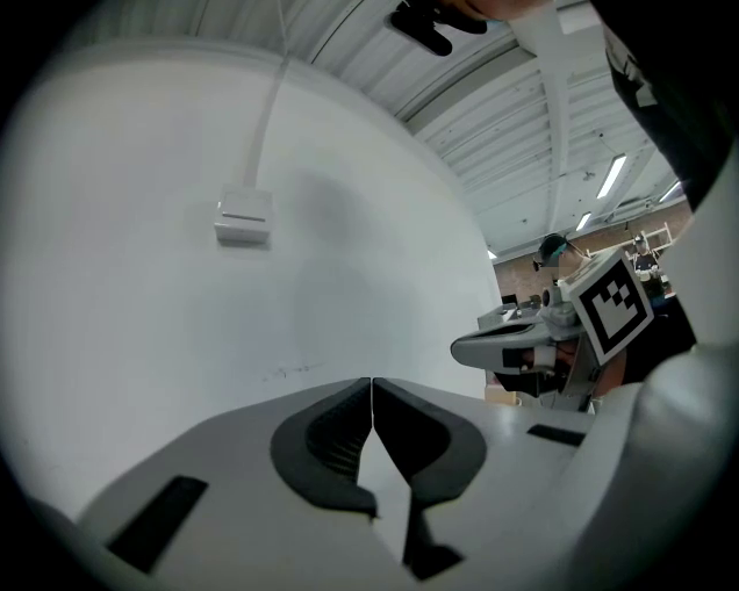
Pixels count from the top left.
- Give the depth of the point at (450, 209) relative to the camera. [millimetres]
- 1001 mm.
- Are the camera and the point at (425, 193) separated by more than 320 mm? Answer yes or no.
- Yes.
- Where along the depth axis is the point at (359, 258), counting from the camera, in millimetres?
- 398 mm.
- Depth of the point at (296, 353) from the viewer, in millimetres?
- 265 mm.
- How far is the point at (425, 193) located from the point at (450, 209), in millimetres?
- 320 mm.
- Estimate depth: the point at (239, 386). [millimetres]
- 198 mm.
